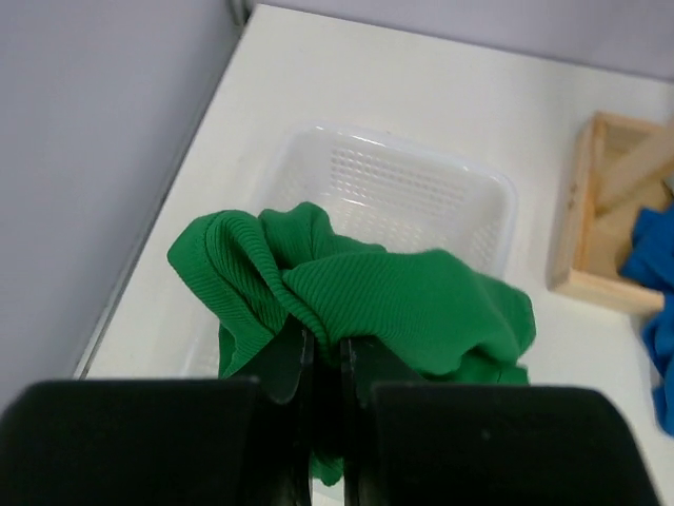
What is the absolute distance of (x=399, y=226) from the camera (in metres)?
0.53

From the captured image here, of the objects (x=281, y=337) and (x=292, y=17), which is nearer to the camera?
(x=281, y=337)

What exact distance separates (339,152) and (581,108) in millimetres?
375

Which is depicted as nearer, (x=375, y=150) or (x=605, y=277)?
(x=375, y=150)

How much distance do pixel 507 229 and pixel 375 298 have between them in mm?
348

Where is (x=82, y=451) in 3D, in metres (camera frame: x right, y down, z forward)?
(-0.019, 0.015, 0.031)

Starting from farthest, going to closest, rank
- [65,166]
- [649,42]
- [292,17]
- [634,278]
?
[292,17], [649,42], [634,278], [65,166]

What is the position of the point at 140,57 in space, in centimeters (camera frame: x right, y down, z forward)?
(-24.5, -24.6, 50.2)

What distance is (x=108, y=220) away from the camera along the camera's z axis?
20.70 inches

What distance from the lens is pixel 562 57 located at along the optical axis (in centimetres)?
60.3

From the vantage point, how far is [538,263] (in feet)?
1.67

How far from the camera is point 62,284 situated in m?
0.48

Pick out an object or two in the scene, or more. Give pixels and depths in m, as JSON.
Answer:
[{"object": "cloth", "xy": [400, 295], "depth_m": 0.117}]

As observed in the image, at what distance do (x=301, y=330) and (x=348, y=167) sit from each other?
40.6cm

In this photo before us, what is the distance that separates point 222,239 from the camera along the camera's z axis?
120 mm

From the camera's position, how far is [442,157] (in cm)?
44.5

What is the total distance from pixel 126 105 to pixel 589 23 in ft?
2.01

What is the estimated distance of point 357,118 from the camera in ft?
1.94
